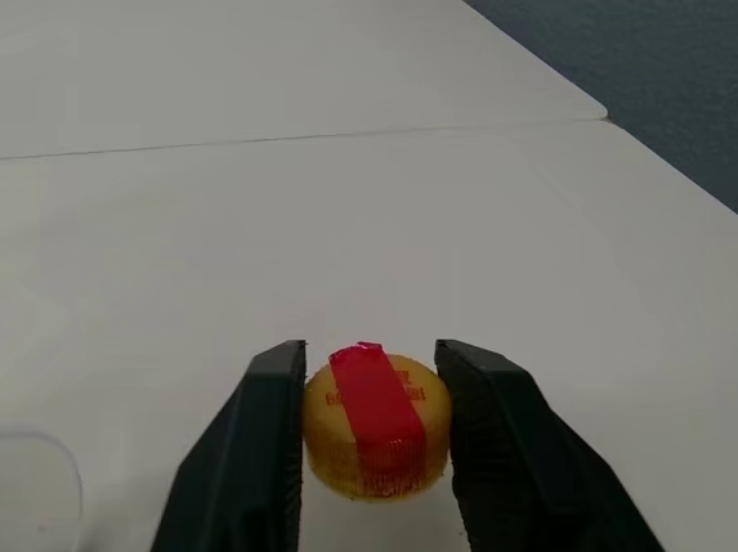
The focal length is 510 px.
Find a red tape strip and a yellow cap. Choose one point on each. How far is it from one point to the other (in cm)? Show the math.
Red tape strip: pixel (387, 427), depth ≈ 7.7 cm
Yellow cap: pixel (393, 463), depth ≈ 7.7 cm
Gap across the image ≈ 0.6 cm
Depth gap = 7.7 - 7.7 = 0.0 cm
Distance = √(gap across the image² + depth gap²) = √(0.6² + 0.0²) = 0.6 cm
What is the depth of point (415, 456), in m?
0.078
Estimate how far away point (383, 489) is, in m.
0.081
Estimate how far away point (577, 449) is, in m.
0.065
